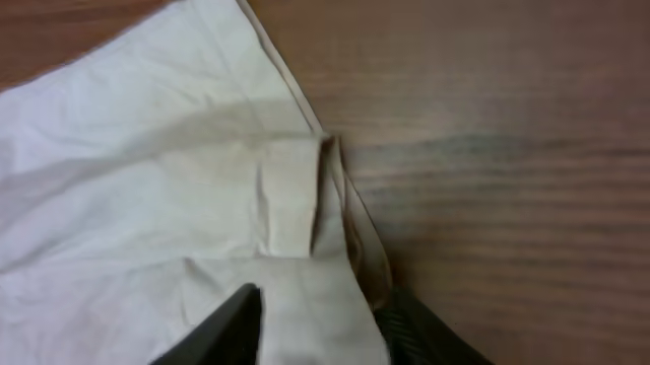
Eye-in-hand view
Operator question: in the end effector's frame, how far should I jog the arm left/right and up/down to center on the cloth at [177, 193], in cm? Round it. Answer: left: 10cm / down: 3cm
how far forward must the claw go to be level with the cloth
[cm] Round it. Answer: roughly 13cm
